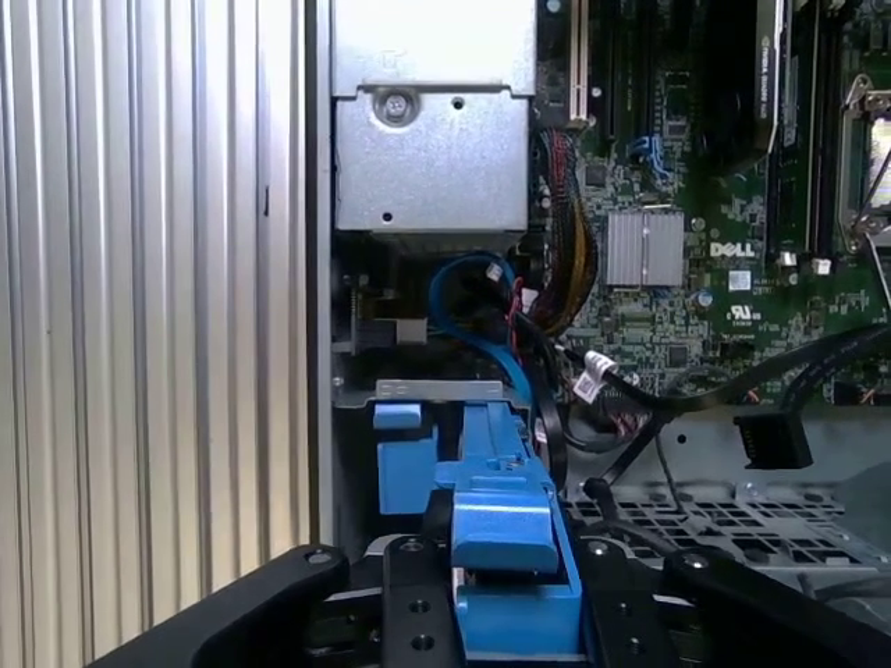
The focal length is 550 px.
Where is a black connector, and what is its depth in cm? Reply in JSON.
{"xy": [774, 439], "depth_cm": 13.6}
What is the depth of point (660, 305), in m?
0.323
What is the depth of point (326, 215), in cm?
17.5
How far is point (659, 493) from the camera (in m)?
0.343
